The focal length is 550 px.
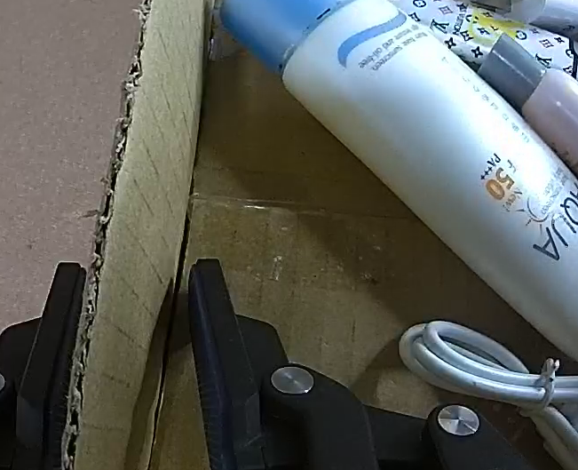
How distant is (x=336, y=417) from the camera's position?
78 mm

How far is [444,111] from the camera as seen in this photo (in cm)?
13.2

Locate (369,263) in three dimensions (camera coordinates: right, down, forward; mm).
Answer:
(21, 8, 144)

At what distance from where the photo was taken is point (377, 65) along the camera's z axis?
134 mm

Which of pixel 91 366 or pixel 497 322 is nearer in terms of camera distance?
pixel 91 366

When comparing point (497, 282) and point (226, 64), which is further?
point (226, 64)

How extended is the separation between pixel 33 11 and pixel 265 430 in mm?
162

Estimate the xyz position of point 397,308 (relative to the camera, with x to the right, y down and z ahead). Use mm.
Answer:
(29, 19, 140)

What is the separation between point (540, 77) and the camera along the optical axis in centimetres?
14.1

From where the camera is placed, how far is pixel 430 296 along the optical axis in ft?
0.470

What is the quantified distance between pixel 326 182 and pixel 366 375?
0.053 metres

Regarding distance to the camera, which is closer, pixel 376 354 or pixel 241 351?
pixel 241 351

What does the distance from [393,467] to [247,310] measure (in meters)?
0.066

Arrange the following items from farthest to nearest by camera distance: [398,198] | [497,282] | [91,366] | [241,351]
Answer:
[398,198]
[497,282]
[241,351]
[91,366]

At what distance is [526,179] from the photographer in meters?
0.128

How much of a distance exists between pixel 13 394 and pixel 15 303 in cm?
6.6

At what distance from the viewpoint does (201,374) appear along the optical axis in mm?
93

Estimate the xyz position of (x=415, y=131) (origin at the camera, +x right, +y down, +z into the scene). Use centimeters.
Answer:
(3.2, -2.4, 13.2)

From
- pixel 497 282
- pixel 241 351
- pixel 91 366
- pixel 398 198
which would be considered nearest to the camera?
pixel 91 366

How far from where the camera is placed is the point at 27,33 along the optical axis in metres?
0.161

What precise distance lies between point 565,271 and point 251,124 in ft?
0.314

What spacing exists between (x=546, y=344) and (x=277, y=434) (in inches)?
3.79

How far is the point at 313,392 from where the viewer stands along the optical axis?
0.082m
